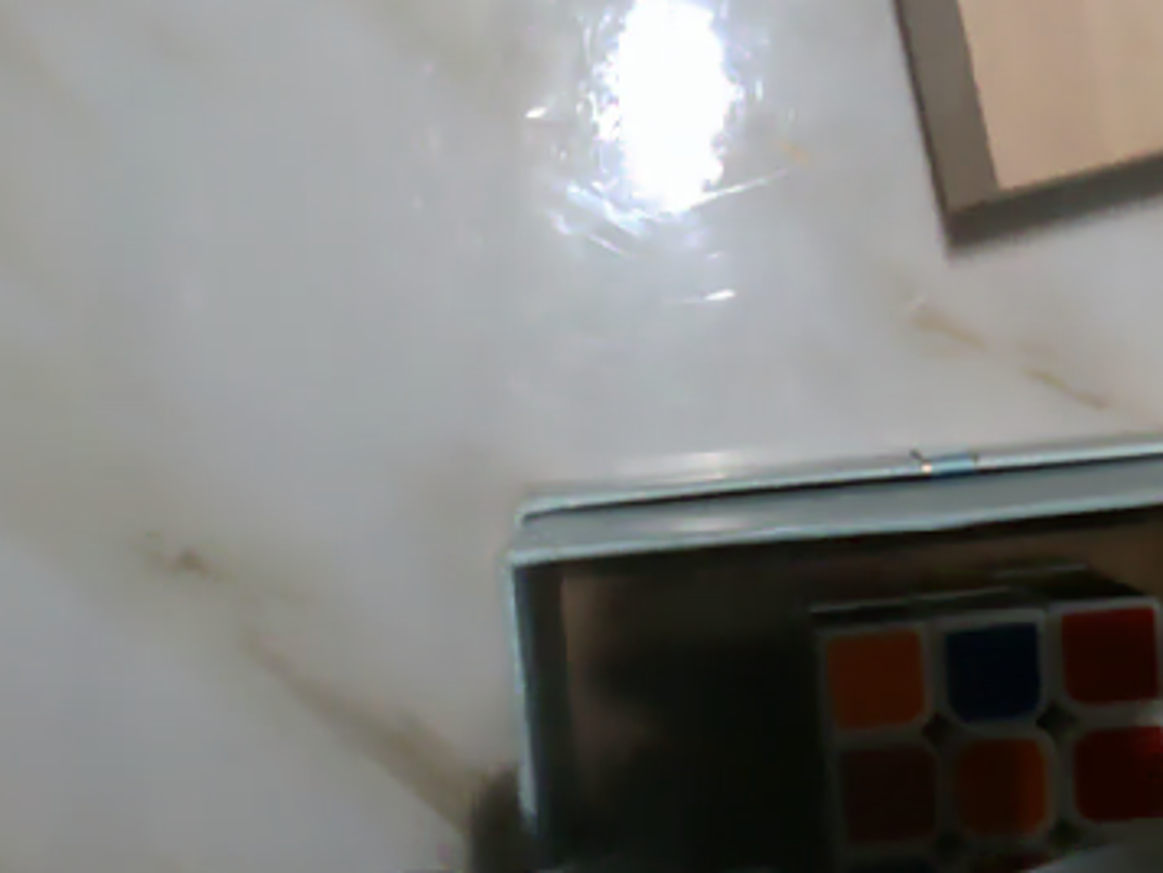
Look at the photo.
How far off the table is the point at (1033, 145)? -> 4.8 cm
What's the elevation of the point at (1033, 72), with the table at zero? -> 4.8 cm
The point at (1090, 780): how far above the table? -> 5.9 cm
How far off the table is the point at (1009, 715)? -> 5.9 cm
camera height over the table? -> 28.7 cm
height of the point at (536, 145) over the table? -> 0.0 cm
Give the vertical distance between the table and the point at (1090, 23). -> 4.8 cm
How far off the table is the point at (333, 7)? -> 0.0 cm
